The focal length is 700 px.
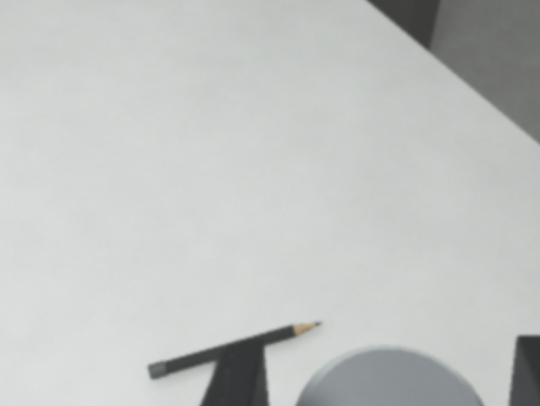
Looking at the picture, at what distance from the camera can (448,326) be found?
37.7cm

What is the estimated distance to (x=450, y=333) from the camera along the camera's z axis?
37.4cm

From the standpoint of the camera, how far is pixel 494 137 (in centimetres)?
48.0

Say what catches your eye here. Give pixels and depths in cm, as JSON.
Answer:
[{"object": "pencil", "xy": [212, 353], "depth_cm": 35.8}]

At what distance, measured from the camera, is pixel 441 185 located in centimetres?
44.9

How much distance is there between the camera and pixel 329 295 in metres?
0.391
